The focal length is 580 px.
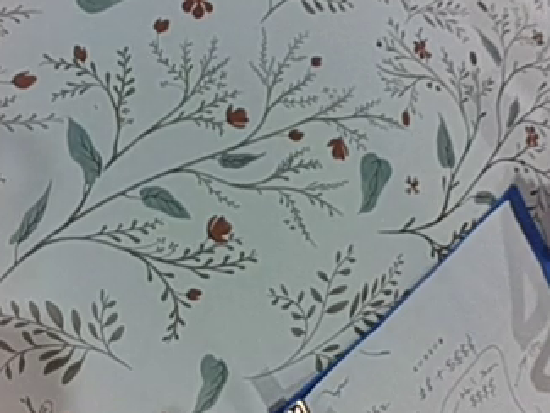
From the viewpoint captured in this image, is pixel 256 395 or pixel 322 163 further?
pixel 322 163

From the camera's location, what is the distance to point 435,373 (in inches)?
11.27

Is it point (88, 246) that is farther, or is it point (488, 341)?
point (488, 341)

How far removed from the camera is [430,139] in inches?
12.56

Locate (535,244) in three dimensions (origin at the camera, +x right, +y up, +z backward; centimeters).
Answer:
(16.8, -2.6, -34.7)

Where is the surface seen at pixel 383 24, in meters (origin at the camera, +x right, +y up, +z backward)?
(0.064, 0.105, -0.320)

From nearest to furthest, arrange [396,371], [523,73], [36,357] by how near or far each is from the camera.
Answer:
[36,357] < [396,371] < [523,73]

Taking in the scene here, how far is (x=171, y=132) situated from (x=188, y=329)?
8.5 centimetres

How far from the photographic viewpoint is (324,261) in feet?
0.886

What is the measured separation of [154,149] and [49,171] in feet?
0.152

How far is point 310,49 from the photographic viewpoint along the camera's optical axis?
11.45 inches

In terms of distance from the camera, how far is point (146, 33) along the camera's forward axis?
24.9 centimetres

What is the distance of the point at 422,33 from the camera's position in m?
0.335

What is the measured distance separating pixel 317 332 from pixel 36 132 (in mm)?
151

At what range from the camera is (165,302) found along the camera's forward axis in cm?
23.1

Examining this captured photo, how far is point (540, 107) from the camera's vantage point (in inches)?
14.97

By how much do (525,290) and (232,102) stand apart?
212 mm

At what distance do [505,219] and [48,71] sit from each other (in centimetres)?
26.9

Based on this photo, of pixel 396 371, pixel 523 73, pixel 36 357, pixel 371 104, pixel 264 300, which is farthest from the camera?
pixel 523 73

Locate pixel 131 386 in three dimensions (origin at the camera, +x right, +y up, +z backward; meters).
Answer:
(-0.056, -0.072, -0.218)

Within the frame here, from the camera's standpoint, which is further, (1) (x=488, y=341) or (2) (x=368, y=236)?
(1) (x=488, y=341)

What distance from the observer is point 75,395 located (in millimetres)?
206

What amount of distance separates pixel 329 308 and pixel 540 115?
0.744 ft
